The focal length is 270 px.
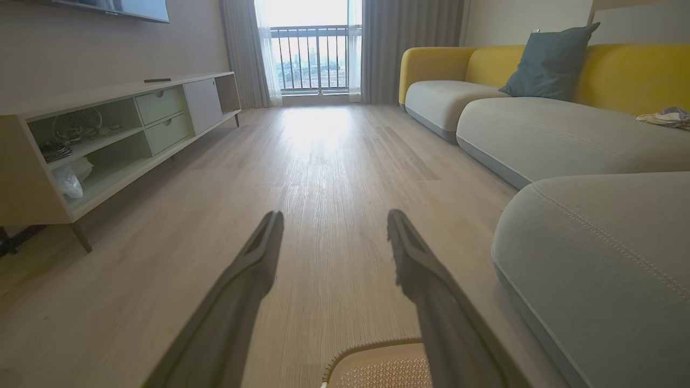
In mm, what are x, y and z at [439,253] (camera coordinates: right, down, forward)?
(326, 222, 899)

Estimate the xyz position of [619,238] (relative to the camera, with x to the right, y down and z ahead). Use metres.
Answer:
(0.438, 0.080, 0.400)

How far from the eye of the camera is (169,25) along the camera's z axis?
2024 millimetres

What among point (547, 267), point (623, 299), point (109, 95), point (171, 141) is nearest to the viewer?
point (623, 299)

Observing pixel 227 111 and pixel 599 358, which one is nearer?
pixel 599 358

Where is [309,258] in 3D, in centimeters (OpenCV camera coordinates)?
(-11.4, 23.7, 88.9)

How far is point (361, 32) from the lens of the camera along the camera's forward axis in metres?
3.386

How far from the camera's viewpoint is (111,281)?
32.46 inches

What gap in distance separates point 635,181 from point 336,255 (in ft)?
2.521

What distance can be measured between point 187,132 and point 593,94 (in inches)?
91.49

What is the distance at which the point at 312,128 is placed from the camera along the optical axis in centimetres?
247.9

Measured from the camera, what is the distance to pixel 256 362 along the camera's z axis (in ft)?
1.928

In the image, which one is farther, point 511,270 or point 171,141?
point 171,141

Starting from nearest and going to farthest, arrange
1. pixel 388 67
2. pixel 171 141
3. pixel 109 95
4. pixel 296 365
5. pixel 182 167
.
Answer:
pixel 296 365, pixel 109 95, pixel 171 141, pixel 182 167, pixel 388 67

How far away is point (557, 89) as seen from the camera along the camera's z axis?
4.873 ft

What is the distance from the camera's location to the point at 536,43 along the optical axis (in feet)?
5.418

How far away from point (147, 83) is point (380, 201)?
137.9cm

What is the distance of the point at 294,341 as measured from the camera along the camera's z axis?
24.77 inches

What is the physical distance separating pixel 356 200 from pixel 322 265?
436mm

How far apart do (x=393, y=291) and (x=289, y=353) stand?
31.6 centimetres

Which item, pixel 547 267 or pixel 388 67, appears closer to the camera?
pixel 547 267

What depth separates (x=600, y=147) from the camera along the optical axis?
81.6 cm

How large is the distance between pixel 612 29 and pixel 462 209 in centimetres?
159.6
